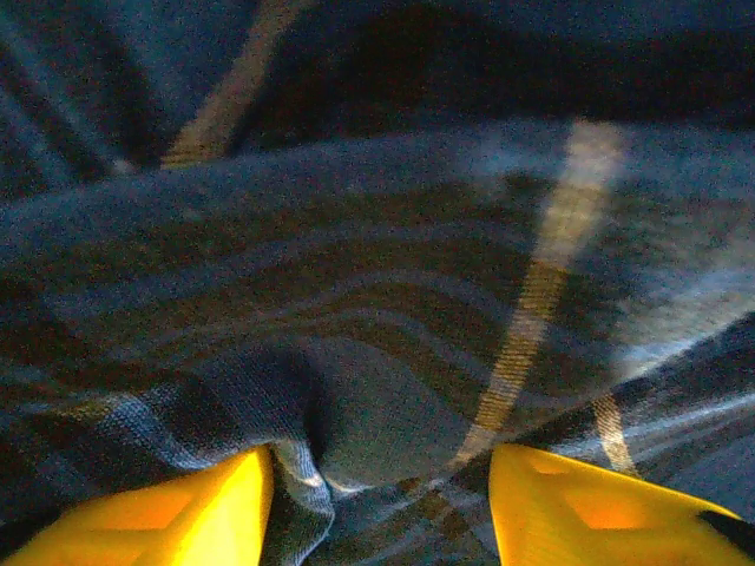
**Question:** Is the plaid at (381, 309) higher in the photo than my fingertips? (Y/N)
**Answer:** Y

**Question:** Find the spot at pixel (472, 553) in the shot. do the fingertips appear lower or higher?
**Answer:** higher

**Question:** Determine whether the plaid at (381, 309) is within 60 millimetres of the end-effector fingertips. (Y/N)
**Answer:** Y

